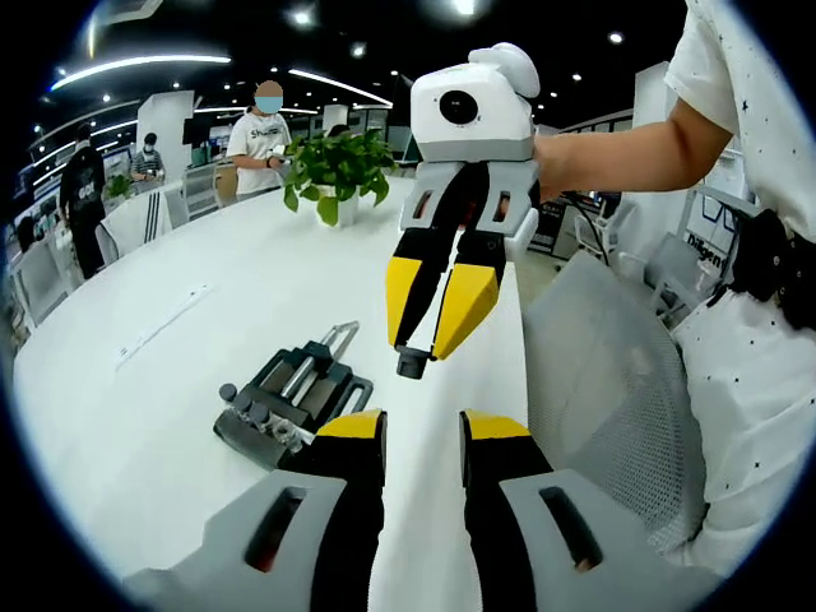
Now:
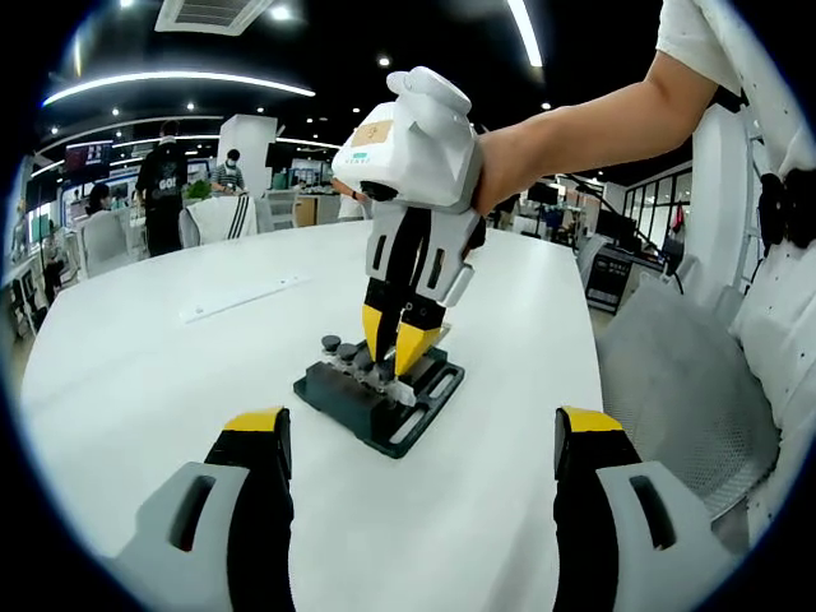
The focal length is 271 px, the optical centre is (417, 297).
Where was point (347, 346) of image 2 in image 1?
[242, 396]
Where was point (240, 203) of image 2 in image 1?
[151, 202]
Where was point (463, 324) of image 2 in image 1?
[373, 316]
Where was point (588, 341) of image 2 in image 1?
[513, 317]
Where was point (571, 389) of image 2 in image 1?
[492, 386]
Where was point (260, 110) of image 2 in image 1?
[176, 85]
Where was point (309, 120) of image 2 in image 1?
[226, 87]
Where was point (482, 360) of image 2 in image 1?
[393, 362]
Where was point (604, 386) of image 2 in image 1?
[531, 374]
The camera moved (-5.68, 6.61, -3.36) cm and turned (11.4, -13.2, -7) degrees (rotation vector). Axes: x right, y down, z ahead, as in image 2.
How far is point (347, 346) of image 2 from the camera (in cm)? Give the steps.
Match in image 1: (242, 396)
Lens distortion: too large to triangulate
Depth ~ 23.7 cm
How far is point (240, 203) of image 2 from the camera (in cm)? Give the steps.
Match in image 1: (151, 202)
Lens distortion: too large to triangulate
Depth ~ 91.5 cm
